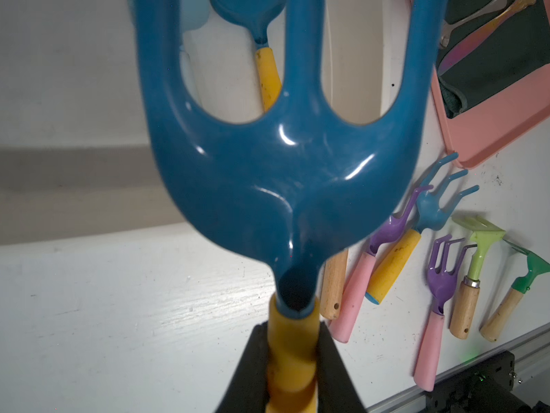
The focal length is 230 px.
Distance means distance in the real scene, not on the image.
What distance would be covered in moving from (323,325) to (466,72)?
0.38 meters

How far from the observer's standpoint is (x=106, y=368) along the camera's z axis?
226 millimetres

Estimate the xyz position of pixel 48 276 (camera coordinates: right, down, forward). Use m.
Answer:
(-0.187, 0.054, 0.207)

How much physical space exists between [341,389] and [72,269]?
0.24 meters

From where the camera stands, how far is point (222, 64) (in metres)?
0.22

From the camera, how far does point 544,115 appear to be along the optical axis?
34.2cm

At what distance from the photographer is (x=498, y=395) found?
33.9 cm

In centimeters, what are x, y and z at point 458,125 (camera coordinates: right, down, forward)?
(25.7, -10.7, 30.5)

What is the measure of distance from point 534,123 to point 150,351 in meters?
0.60

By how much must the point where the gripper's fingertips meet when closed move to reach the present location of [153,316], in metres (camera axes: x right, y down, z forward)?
(-0.122, 0.049, 0.135)

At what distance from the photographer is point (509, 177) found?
0.35m

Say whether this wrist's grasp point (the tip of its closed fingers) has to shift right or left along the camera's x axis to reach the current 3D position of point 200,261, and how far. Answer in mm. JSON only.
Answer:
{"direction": "left", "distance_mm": 80}

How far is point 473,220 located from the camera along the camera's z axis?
1.052 feet

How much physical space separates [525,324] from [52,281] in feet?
2.30

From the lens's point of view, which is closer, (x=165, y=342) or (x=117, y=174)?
(x=117, y=174)

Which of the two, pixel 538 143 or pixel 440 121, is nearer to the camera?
pixel 440 121

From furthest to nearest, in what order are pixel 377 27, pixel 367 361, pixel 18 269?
pixel 367 361
pixel 18 269
pixel 377 27

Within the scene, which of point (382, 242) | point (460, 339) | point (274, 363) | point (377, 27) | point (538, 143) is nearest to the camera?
point (274, 363)

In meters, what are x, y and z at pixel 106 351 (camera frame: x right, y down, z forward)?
(-0.153, 0.124, 0.224)

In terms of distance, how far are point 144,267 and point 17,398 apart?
0.14 meters

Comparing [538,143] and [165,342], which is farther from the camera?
[538,143]

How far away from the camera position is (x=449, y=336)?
350 mm

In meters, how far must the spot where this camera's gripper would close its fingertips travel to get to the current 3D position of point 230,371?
0.21

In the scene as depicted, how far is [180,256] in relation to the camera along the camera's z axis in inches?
9.12

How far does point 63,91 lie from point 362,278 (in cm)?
32.5

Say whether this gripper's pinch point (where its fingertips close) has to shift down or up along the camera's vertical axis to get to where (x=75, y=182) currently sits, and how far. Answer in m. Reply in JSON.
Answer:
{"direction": "up", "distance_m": 0.067}

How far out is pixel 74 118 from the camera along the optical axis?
0.20m
